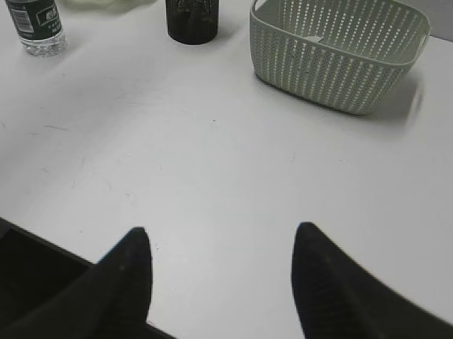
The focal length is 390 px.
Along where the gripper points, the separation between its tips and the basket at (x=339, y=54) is 34.1 cm.
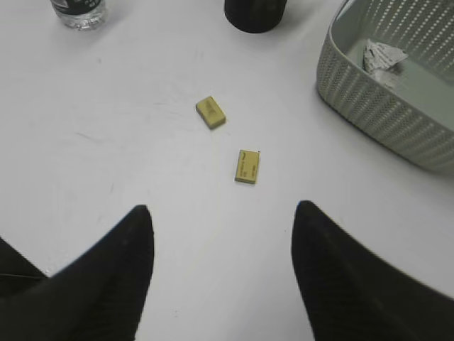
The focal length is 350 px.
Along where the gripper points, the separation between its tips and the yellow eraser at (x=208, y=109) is 26.3 cm.
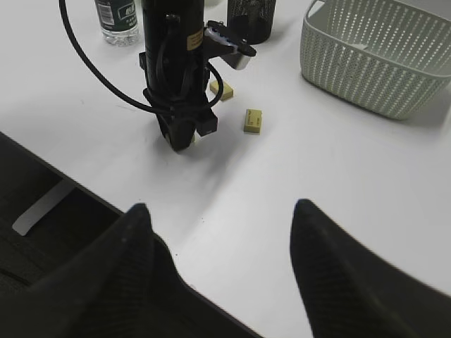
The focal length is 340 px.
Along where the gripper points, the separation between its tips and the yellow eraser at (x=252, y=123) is 32.5 cm.
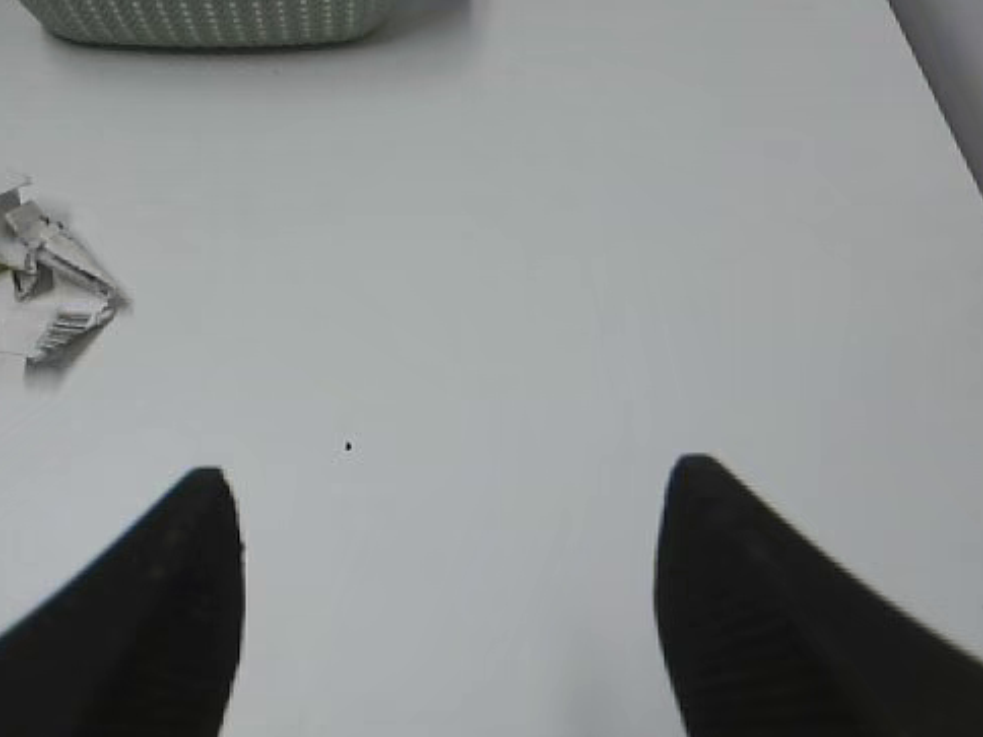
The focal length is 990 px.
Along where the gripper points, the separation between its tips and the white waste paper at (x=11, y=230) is 27.8 cm.
